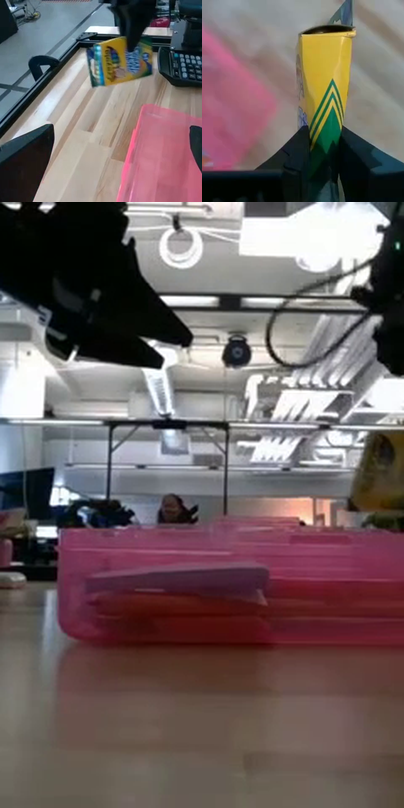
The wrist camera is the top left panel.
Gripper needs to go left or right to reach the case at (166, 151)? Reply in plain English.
Right, judging by the image.
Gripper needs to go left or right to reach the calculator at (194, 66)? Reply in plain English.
Right, judging by the image.
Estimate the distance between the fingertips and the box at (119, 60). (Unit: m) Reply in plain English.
roughly 0.175 m
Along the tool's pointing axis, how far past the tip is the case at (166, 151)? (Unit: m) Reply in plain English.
Still 0.161 m.
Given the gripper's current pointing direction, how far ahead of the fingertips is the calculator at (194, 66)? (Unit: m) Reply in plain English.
Roughly 0.344 m ahead of the tips.
